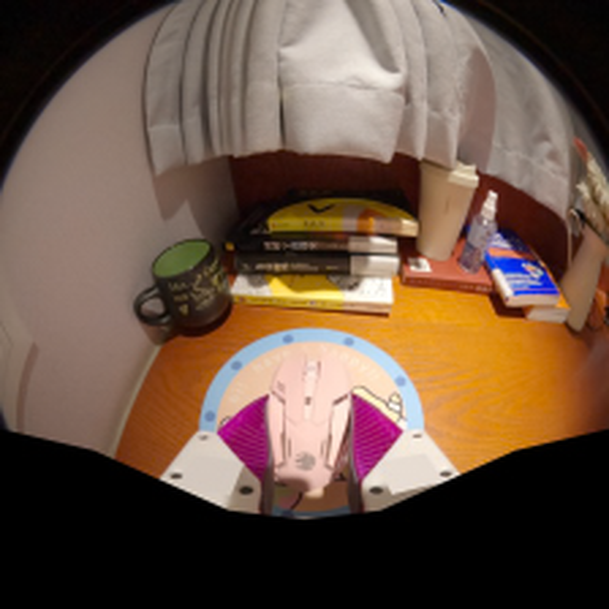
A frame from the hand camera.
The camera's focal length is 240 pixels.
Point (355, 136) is 20.7 cm above the table.
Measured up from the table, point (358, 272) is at 3.8 cm.
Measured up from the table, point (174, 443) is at 0.0 cm.
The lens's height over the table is 22.3 cm.
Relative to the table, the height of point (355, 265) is 4.7 cm.
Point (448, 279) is 2.2 cm above the table.
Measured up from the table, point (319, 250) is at 5.6 cm.
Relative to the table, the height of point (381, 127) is 21.8 cm.
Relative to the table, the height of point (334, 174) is 11.5 cm.
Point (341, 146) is 19.8 cm above the table.
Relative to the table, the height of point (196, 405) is 0.0 cm.
